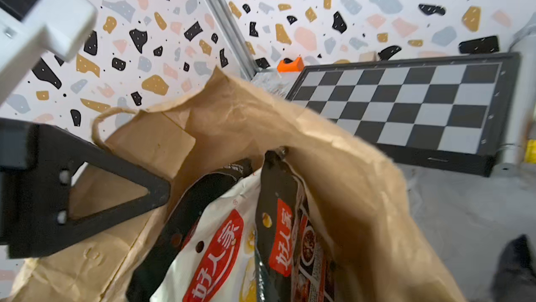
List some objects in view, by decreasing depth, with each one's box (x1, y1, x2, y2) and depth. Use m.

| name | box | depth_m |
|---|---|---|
| orange plastic object | [277, 56, 304, 73] | 0.698 |
| black white checkerboard | [288, 54, 518, 175] | 0.397 |

